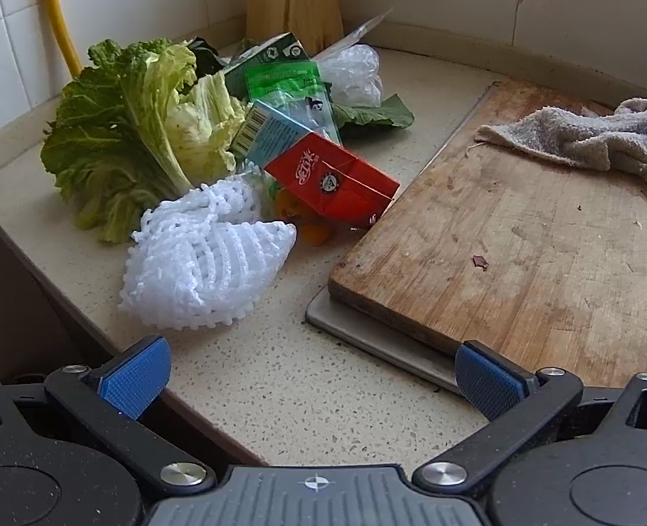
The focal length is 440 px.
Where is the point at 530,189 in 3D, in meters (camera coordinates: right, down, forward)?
(0.161, -0.056, 0.315)

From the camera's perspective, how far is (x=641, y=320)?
0.220 m

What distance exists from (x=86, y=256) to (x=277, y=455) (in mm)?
231

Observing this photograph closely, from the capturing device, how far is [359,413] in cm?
21.9

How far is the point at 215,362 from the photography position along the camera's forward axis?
0.804 feet

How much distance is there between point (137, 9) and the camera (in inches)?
20.18

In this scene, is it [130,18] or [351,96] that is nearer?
[351,96]

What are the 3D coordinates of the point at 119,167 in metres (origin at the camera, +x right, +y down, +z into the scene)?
(-0.177, -0.082, 0.348)

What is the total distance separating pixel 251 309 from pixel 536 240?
0.191m

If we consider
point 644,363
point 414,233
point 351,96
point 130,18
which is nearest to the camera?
point 644,363

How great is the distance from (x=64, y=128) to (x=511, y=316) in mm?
388

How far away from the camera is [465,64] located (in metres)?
0.573

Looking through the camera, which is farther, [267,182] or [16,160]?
[16,160]

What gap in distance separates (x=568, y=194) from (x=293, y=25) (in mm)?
469

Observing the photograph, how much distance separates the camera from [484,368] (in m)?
0.106

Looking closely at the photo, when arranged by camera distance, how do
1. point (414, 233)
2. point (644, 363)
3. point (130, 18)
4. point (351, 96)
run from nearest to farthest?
point (644, 363) → point (414, 233) → point (351, 96) → point (130, 18)

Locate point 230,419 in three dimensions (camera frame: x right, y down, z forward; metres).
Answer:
(-0.049, 0.083, 0.220)

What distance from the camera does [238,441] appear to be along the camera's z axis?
0.693 feet

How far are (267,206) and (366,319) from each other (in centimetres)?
10.6

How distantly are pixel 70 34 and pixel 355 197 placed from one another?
46.0 centimetres

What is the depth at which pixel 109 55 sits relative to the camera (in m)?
0.327

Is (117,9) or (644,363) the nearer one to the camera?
(644,363)

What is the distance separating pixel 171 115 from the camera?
0.300 m
